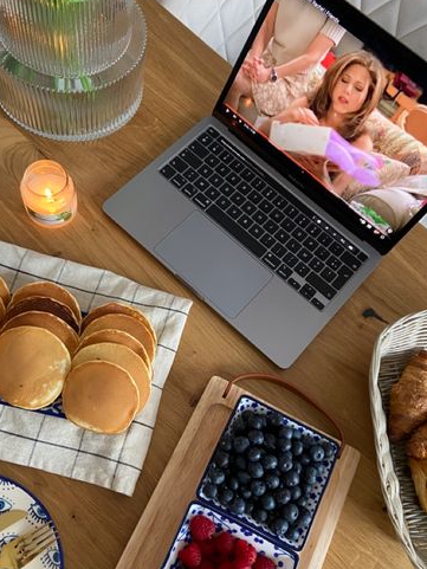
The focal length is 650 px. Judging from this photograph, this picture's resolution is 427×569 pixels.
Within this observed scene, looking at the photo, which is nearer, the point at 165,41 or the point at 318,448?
the point at 318,448

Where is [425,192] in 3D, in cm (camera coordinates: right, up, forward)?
(30, 13, 96)

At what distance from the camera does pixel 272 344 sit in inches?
39.4

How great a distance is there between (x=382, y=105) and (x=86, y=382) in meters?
0.55

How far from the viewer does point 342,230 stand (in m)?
1.09

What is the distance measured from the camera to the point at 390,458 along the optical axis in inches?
35.5

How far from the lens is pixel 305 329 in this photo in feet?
3.34

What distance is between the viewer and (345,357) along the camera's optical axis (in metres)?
1.03

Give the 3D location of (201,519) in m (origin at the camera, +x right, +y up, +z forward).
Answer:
(-0.02, -0.31, 0.85)

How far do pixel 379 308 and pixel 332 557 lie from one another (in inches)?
15.6

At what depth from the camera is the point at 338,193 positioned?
1.06 m

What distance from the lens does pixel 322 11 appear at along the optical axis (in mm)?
901

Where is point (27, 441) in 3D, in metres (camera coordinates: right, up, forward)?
(-0.25, -0.21, 0.88)

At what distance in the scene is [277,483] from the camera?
873 mm

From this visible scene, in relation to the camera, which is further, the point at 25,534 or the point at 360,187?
the point at 360,187

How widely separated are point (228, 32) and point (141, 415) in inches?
36.3

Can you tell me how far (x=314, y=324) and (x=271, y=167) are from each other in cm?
28

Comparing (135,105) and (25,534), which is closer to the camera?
(25,534)

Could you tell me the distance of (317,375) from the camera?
3.30 ft

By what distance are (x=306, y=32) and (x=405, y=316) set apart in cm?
44

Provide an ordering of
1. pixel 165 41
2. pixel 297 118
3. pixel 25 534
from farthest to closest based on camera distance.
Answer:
pixel 165 41
pixel 297 118
pixel 25 534

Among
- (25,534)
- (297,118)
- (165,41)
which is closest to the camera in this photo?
(25,534)

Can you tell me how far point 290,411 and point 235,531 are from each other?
200 mm
